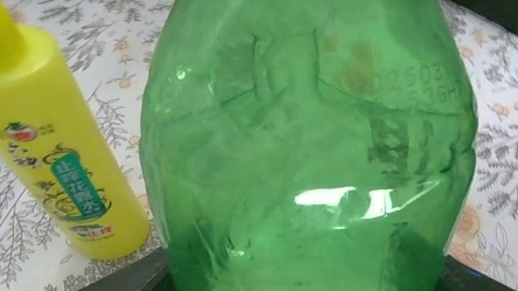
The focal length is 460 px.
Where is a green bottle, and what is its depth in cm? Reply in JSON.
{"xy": [309, 113], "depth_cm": 6.6}
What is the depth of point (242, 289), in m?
0.07
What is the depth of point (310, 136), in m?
0.07
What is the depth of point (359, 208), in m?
0.07
